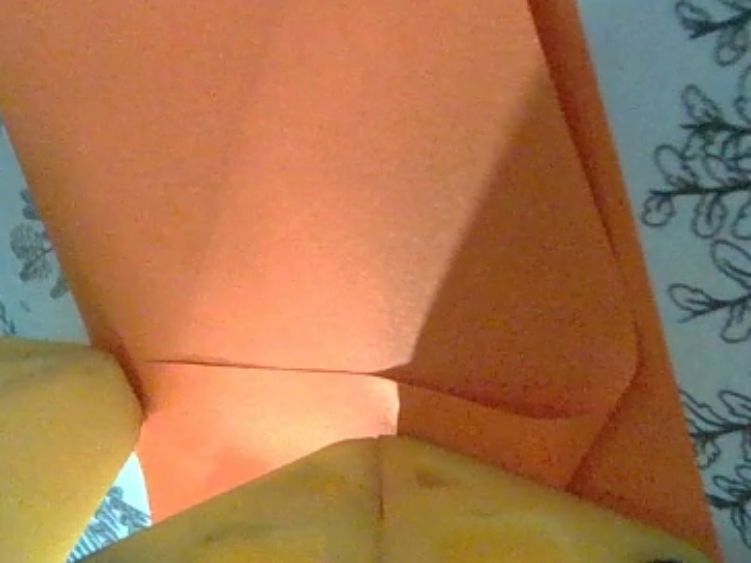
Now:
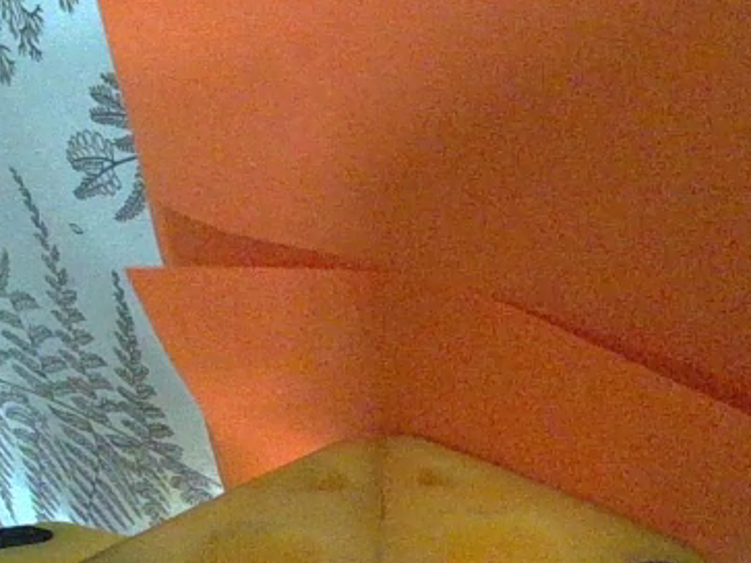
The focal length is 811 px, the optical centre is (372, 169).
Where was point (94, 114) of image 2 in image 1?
[25, 212]
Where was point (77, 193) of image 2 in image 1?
[22, 276]
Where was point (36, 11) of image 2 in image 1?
out of view
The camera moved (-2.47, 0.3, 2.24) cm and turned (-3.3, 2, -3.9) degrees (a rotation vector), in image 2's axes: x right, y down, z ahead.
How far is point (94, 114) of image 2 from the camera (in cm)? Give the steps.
Match in image 1: (25, 212)
Lens distortion: small
Without the rotation = (25, 212) rotated by (3.3, -2, 3.9) degrees = (-9, 141)
Parallax in x = -9 - 94 = -103 px
Pixels from centre = -9 - 372 = -381 px
Depth = (focal length * move right - pixels from centre * move ahead) / parallax = (811 * (-2.47) - (-381) * 2.24) / (-103) = (-2003.17 - (-853.44)) / (-103) = -1149.73 / (-103) = 11.2 cm
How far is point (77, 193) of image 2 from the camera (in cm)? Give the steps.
Match in image 1: (22, 276)
Lens distortion: small
Without the rotation = (22, 276) rotated by (3.3, -2, 3.9) degrees = (-15, 205)
Parallax in x = -15 - 77 = -92 px
Pixels from centre = -15 - 372 = -387 px
Depth = (focal length * move right - pixels from centre * move ahead) / parallax = (811 * (-2.47) - (-387) * 2.24) / (-92) = (-2003.17 - (-866.88)) / (-92) = -1136.29 / (-92) = 12.4 cm
